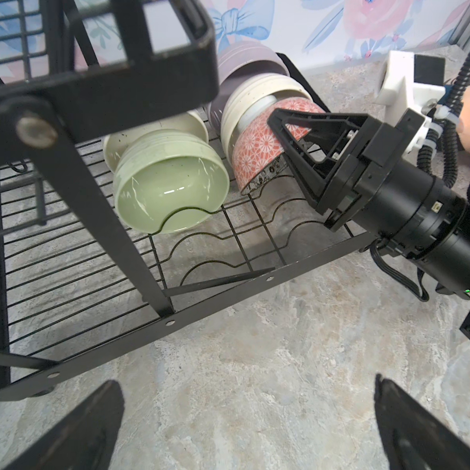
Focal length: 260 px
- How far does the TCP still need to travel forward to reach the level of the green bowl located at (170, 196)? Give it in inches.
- About 8.8 inches.
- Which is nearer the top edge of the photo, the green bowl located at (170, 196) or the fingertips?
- The green bowl located at (170, 196).
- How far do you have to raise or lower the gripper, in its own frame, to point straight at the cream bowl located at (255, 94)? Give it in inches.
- 3.6 inches up.
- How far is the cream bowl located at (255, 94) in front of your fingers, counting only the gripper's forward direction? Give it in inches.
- About 9.1 inches.
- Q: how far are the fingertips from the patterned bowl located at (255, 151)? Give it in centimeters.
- About 18.9 centimeters.
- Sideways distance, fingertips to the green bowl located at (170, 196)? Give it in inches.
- 3.6 inches to the left.
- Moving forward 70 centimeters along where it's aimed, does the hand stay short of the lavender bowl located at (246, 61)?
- No.
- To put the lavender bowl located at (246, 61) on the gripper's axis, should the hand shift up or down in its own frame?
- Up.
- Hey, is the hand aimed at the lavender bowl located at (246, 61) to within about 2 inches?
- No.
